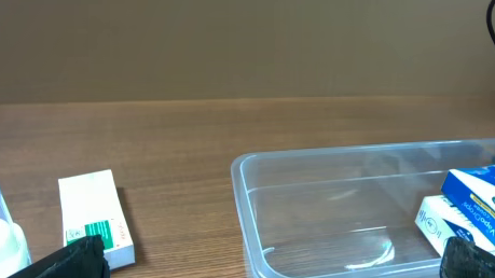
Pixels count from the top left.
### What distance along the pointing axis separates the jaws from the small white box seen at (92, 208)? Tell me briefly.
Approx. 183 mm.

### From the wrist camera, does the small white box seen at (92, 208) show up left or right of the gripper? Tell me briefly.
Left!

